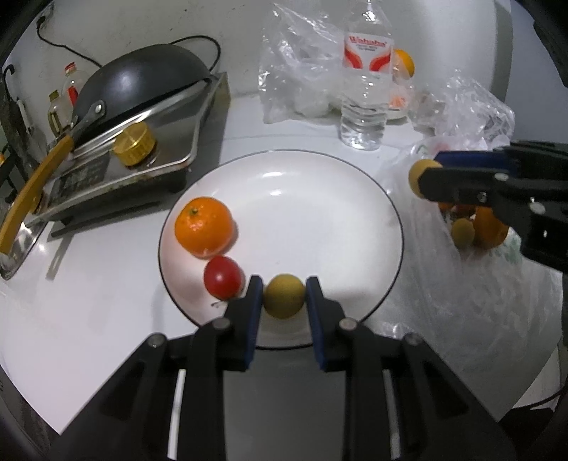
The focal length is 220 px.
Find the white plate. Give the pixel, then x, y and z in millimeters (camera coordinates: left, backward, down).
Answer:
(320, 220), at (-31, -177, -7)

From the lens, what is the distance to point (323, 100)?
297 millimetres

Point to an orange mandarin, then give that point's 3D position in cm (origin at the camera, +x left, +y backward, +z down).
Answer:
(204, 226), at (5.1, -13.7, -0.2)

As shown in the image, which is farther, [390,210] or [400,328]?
[390,210]

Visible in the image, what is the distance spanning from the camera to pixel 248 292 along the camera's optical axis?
103 millimetres

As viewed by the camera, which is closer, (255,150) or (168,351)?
(168,351)

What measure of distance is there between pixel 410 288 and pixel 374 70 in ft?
0.733

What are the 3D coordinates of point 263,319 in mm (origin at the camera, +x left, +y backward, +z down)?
(11, -121, 53)

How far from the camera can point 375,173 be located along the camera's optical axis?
22.7 centimetres

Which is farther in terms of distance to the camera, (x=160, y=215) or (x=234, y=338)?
(x=160, y=215)

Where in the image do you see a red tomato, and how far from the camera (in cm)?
(224, 277), 12.3 cm

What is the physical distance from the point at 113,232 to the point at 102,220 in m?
0.046

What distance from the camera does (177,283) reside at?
12.4 centimetres

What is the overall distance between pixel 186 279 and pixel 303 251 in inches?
3.35

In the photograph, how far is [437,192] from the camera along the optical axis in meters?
0.089

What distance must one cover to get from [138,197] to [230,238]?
0.455 ft

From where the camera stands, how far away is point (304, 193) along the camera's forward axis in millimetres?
197

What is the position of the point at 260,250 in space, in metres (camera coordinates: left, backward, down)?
(0.016, -0.161, 0.016)

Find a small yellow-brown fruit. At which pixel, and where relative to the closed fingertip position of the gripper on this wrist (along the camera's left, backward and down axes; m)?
(284,295), offset (-0.001, 0.022, -0.001)

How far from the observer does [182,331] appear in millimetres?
129

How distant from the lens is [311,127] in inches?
12.33
